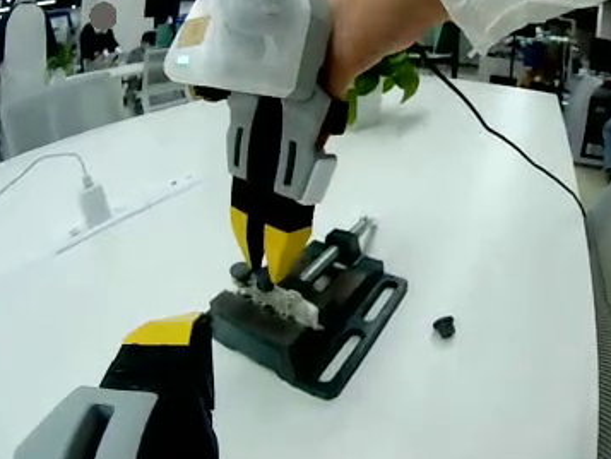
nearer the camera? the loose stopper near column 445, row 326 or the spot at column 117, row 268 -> the loose stopper near column 445, row 326
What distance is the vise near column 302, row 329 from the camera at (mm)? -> 245 mm
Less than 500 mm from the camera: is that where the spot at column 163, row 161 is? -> no
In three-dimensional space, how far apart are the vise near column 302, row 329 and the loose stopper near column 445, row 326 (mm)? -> 120 mm
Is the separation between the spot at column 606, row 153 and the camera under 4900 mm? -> yes
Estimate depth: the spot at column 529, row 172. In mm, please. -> 565 mm
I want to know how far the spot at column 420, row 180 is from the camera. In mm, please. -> 559 mm
